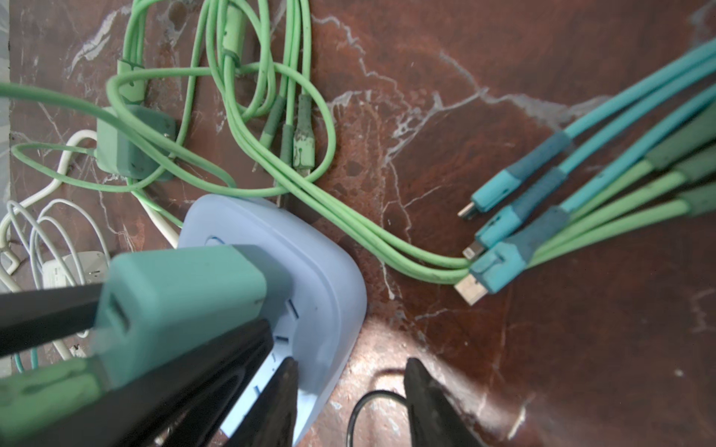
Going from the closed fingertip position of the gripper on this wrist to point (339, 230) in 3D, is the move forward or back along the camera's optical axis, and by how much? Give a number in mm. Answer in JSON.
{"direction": "forward", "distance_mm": 28}

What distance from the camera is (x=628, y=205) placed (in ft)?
0.239

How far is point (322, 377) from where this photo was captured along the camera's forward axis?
0.306ft

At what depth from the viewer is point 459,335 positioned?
101 millimetres

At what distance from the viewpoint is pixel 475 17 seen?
93mm

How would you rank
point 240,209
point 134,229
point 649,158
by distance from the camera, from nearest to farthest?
point 649,158
point 240,209
point 134,229

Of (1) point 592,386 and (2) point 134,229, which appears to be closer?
(1) point 592,386

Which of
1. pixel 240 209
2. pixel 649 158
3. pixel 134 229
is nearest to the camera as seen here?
pixel 649 158

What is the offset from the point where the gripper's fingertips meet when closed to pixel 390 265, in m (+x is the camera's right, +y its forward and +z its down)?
(0.019, 0.013, -0.034)

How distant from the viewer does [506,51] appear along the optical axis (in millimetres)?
89

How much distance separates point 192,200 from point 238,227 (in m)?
0.087

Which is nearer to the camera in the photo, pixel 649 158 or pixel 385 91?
pixel 649 158

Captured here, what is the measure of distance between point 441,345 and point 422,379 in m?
0.030

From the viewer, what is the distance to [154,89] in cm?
18.1

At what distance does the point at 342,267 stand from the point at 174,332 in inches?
2.23

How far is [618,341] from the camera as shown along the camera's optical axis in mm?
80

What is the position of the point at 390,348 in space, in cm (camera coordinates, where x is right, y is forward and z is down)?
(1.9, 11.3, 5.2)

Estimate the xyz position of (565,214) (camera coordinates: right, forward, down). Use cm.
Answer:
(6.8, 7.9, -0.3)

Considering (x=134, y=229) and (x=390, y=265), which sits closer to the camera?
(x=390, y=265)

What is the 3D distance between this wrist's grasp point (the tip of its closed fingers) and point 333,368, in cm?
0.5

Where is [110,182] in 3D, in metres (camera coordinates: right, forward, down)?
(-0.202, 0.214, -0.034)

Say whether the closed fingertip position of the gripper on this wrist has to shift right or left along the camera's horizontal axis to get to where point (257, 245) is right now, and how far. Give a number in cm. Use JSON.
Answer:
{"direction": "left", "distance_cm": 3.5}

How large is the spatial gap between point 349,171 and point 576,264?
9.0cm

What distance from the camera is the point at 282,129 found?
0.433 feet

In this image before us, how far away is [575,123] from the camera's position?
0.256ft

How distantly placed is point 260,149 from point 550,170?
0.383 feet

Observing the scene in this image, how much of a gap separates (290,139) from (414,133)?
0.060m
